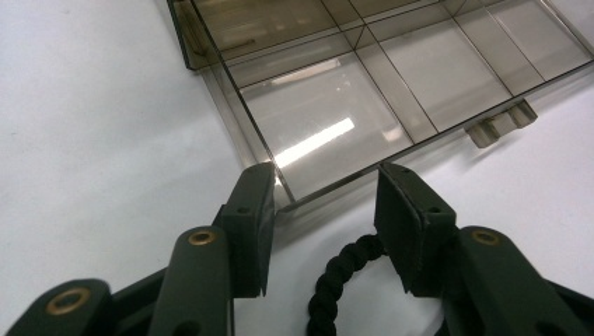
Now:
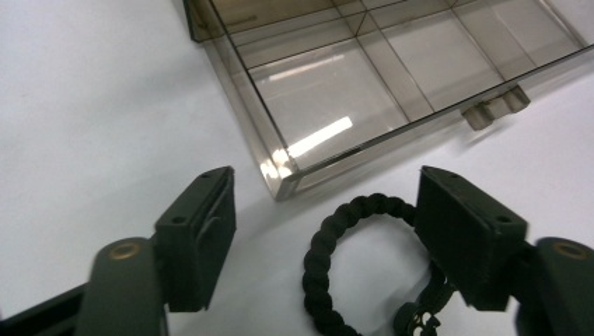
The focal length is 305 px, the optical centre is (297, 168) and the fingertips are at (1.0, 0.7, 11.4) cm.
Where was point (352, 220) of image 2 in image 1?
[359, 263]
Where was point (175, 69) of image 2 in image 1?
[171, 100]
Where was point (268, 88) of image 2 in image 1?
[262, 107]
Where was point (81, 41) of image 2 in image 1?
[73, 73]
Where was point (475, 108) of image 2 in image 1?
[479, 125]
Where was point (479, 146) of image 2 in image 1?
[485, 162]
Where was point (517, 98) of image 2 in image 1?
[524, 113]
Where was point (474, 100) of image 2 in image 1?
[478, 118]
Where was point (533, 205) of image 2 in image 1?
[550, 234]
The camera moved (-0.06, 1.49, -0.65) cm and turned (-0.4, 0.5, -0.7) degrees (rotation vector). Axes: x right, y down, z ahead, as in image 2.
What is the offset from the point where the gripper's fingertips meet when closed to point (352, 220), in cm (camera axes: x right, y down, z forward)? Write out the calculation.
In image 1: (359, 263)
Lens distortion: small
Corrected for the turn = (359, 263) rotated by (0.4, -0.5, 0.7) degrees = (355, 261)
Shift in y = 261 - 220 = 41 px
Pixels from centre = 261 - 168 = 93 px
Depth = (focal length * move down - pixels from centre * move ahead) / shift = (305 * 1.49 - 93 * (-0.65)) / 41 = (454.45 - (-60.45)) / 41 = 514.9 / 41 = 12.6 cm
Right of the camera = (x - centre x) * depth / focal length = (352 - 297) * 12.6 / 305 = 2.3 cm
Down from the camera = (y - centre y) * depth / focal length = (220 - 168) * 12.6 / 305 = 2.1 cm
Offset = (right, down, depth) - fingertips = (2.3, 2.1, 12.6) - (1.0, 0.7, 11.4) = (1.3, 1.4, 1.2) cm
Between the fingers? maybe
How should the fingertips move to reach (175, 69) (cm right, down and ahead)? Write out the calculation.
In image 1: (171, 100)
Lens distortion: small
Corrected for the turn = (171, 100) rotated by (0.4, -0.5, 0.7) degrees = (169, 96)
Shift in y = 96 - 69 = 27 px
Pixels from centre = 96 - 168 = -72 px
Depth = (focal length * move down - pixels from centre * move ahead) / shift = (305 * 1.49 - (-72) * (-0.65)) / 27 = (454.45 - 46.8) / 27 = 407.65 / 27 = 15.1 cm
Right of the camera = (x - centre x) * depth / focal length = (175 - 297) * 15.1 / 305 = -6.0 cm
Down from the camera = (y - centre y) * depth / focal length = (69 - 168) * 15.1 / 305 = -4.9 cm
Offset = (right, down, depth) - fingertips = (-6.0, -4.9, 15.1) - (1.0, 0.7, 11.4) = (-7.0, -5.6, 3.7) cm
Between the fingers? no
